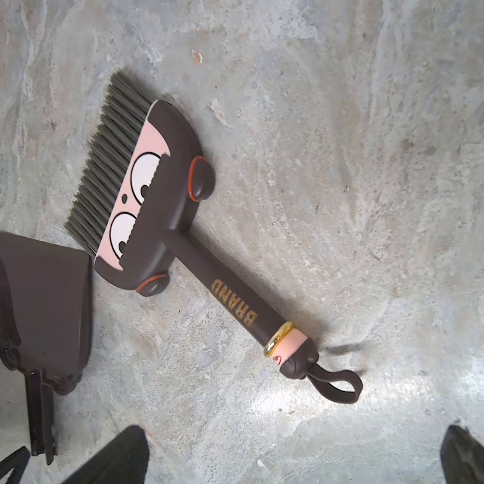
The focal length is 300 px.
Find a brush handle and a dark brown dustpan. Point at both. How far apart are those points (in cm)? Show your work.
Brush handle: pixel (291, 348), depth: about 19.9 cm
Dark brown dustpan: pixel (36, 275), depth: about 33.7 cm
Gap across the image: about 28.4 cm
Depth gap = 33.7 - 19.9 = 13.8 cm
Distance = sqrt(gap across the image^2 + depth gap^2) = sqrt(28.4^2 + 13.8^2) = 31.6 cm
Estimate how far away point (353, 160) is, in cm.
19.4
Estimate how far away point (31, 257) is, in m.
0.335
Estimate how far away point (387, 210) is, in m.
0.190
